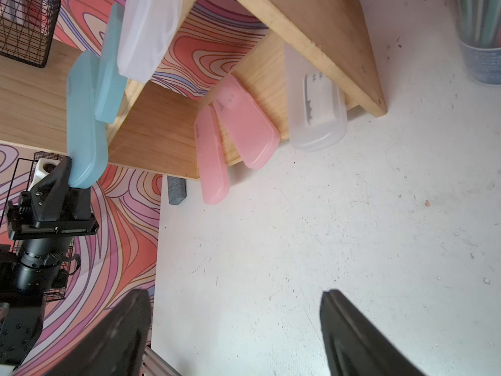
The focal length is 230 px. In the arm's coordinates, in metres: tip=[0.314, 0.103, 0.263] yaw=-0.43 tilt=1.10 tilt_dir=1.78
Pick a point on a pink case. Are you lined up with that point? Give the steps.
Pink case: at (255, 136)
Going straight down, the gripper lands at: (413, 277)
Gap right in the picture ~ -0.161 m
Gap up in the picture ~ 0.197 m
Picture right, in the arm's axes = (cos(yaw), sin(yaw)) = (cos(-0.43), sin(-0.43)) = (0.909, -0.417)
Picture up, in the arm's axes = (-sin(yaw), cos(yaw)) = (0.417, 0.909)
Move = gap right * picture right + gap up * picture up = -0.161 * (0.909, -0.417) + 0.197 * (0.417, 0.909) = (-0.064, 0.246) m
Goal = tip + move = (0.314, 0.103) + (-0.064, 0.246) = (0.250, 0.349) m
Length of the move = sqrt((-0.064)**2 + 0.246**2) = 0.254 m
Lined up (within 0.02 m)? 0.254 >= 0.02, so no
